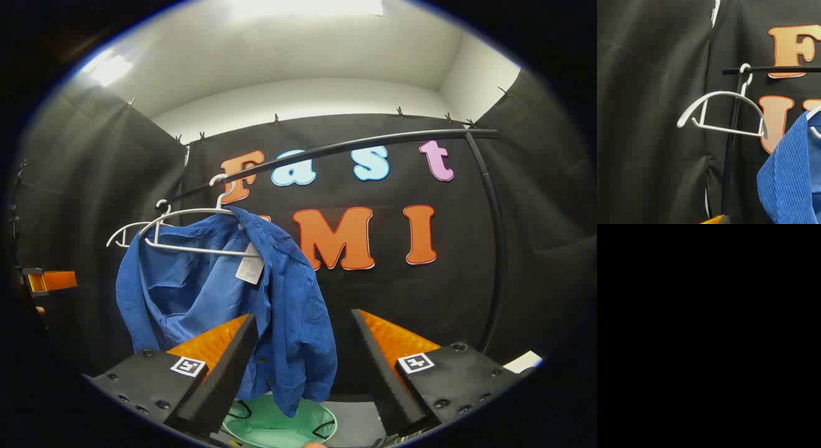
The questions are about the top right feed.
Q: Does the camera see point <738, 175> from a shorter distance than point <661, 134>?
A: No.
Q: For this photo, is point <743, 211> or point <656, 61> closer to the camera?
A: Point <656, 61>.
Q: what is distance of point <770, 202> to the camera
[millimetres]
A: About 241mm.
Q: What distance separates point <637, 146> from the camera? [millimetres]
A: About 665mm.
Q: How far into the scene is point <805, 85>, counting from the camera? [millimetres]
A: About 865mm.
